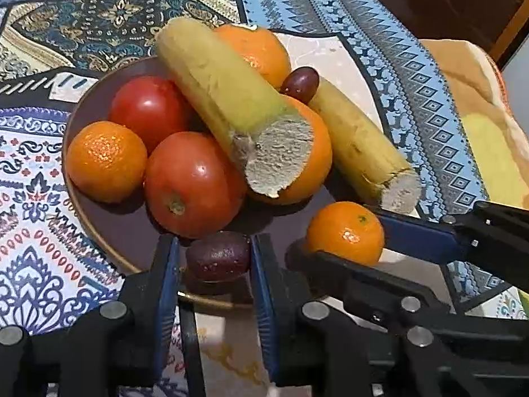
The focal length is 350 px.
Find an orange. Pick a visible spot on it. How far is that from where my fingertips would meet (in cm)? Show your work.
Where the fingertips would meet: at (217, 247), depth ~ 13.1 cm
Orange: at (104, 157), depth ~ 14.1 cm
Forward = object depth - fingertip depth = 14.1 - 13.1 = 1.0 cm
Right of the fingertips ~ -4.8 cm
Down from the fingertips ~ -3.4 cm
Straight-line distance = sqrt(forward**2 + right**2 + down**2) = sqrt(1.0**2 + (-4.8)**2 + (-3.4)**2) = 6.0 cm
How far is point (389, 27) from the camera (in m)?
0.32
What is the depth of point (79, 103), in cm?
19.3
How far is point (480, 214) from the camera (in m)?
0.13
